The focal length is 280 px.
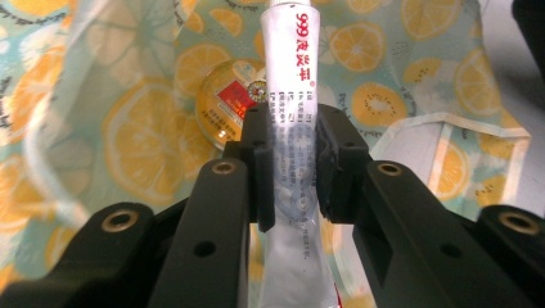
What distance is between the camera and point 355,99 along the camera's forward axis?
8.98 inches

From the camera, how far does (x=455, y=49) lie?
205 mm

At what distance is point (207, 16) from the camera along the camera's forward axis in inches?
9.18

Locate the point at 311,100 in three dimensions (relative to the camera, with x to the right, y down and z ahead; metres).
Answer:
(0.013, -0.017, 0.090)

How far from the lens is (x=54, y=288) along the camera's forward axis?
43 mm

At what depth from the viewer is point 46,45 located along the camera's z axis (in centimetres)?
20.2

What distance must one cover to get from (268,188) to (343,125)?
0.035 m

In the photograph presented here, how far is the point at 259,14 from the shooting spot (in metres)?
0.244

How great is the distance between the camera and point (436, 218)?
6.2 centimetres

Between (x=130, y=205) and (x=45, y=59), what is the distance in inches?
7.84

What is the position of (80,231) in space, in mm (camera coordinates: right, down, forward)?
(-41, 17, 59)

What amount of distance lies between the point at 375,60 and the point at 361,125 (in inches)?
2.60

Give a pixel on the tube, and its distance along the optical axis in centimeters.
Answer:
(289, 77), 8.7 centimeters

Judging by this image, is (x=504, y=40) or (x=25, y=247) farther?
(x=504, y=40)

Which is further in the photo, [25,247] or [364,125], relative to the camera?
[364,125]

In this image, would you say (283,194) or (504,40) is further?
(504,40)

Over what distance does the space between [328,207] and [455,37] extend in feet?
0.630

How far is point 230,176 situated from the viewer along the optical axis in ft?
0.250
